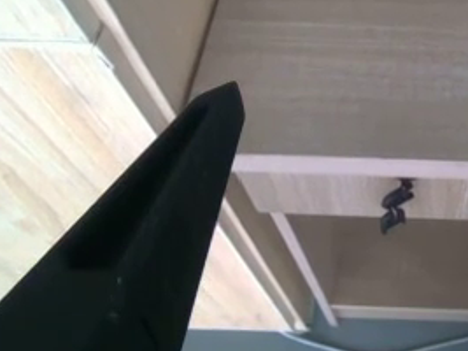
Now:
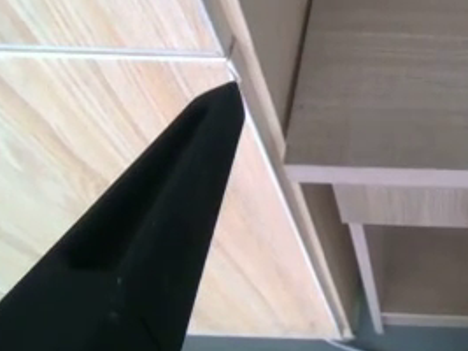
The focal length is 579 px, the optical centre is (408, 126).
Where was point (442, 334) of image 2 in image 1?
[395, 326]
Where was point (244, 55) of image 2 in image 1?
[117, 41]
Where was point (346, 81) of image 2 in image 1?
[246, 70]
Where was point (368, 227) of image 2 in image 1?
[290, 216]
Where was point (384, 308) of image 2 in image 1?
[334, 300]
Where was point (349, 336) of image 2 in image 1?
[302, 328]
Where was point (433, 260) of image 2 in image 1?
[384, 253]
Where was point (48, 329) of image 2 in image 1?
on the gripper
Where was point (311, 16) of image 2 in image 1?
[218, 6]
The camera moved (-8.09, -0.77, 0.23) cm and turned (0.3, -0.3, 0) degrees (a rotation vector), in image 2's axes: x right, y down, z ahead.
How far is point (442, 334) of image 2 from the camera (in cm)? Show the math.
Match in image 1: (395, 326)
Lens distortion: small
Without the rotation = (395, 326) rotated by (-0.3, 0.3, 0) degrees = (398, 329)
Parallax in x = 398 - 442 = -44 px
Pixels from centre = 398 - 408 = -10 px
Depth = (focal length * move right - pixels from centre * move ahead) / parallax = (579 * (-8.09) - (-10) * 0.23) / (-44) = (-4684.11 - (-2.3)) / (-44) = -4681.81 / (-44) = 106.4 cm
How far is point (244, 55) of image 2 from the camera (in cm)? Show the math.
Match in image 1: (117, 41)
Lens distortion: small
Without the rotation = (117, 41) rotated by (-0.3, 0.3, 0) degrees = (121, 44)
Parallax in x = 121 - 244 = -123 px
Pixels from centre = 121 - 408 = -287 px
Depth = (focal length * move right - pixels from centre * move ahead) / parallax = (579 * (-8.09) - (-287) * 0.23) / (-123) = (-4684.11 - (-66.01)) / (-123) = -4618.1 / (-123) = 37.5 cm
